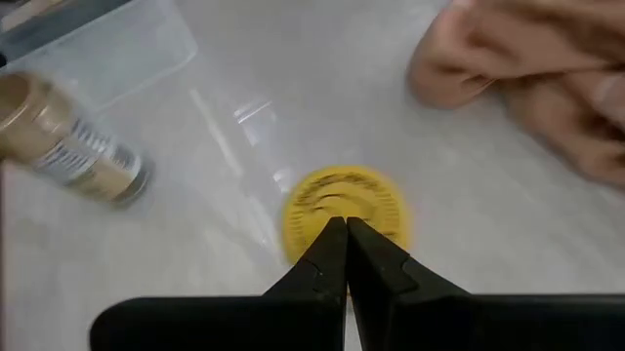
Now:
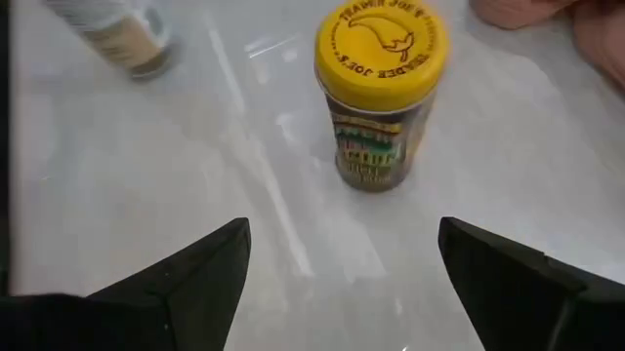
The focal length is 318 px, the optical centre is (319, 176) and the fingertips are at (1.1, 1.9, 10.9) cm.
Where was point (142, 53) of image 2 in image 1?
[116, 186]
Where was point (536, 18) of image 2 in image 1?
[469, 97]
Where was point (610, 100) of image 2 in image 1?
[552, 164]
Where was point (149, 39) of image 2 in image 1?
[122, 174]
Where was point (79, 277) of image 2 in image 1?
out of view
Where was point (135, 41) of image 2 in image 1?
[109, 179]
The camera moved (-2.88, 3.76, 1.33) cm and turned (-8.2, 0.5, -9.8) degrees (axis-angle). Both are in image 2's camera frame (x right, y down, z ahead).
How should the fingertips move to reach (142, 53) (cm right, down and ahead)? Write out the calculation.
In image 1: (116, 186)
Lens distortion: small
Without the rotation = (116, 186) rotated by (8.2, -0.5, 9.8) degrees = (114, 105)
Disparity in y = 105 − 53 = 52 px
Pixels from centre = 105 − 176 = -71 px
Depth = (focal length × move down − pixels from centre × move ahead) ÷ disparity = (318 × 3.76 − (-71) × 1.33) ÷ 52 = (1195.68 − (-94.43)) ÷ 52 = 1290.11 ÷ 52 = 24.8 cm
Right of the camera ≈ -14.0 cm
Down from the camera ≈ -9.8 cm
Offset = (right, down, depth) − fingertips = (-14.0, -9.8, 24.8) − (1.1, 1.9, 10.9) = (-15.1, -11.7, 13.9) cm
Between the fingers? no
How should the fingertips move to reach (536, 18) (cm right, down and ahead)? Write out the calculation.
In image 1: (469, 97)
Lens distortion: small
Without the rotation = (469, 97) rotated by (8.2, -0.5, 9.8) degrees = (487, 75)
Disparity in y = 75 − 18 = 57 px
Pixels from centre = 75 − 176 = -101 px
Depth = (focal length × move down − pixels from centre × move ahead) ÷ disparity = (318 × 3.76 − (-101) × 1.33) ÷ 57 = (1195.68 − (-134.33)) ÷ 57 = 1330.01 ÷ 57 = 23.3 cm
Right of the camera ≈ 16.1 cm
Down from the camera ≈ -11.8 cm
Offset = (right, down, depth) − fingertips = (16.1, -11.8, 23.3) − (1.1, 1.9, 10.9) = (15.0, -13.7, 12.4) cm
Between the fingers? no
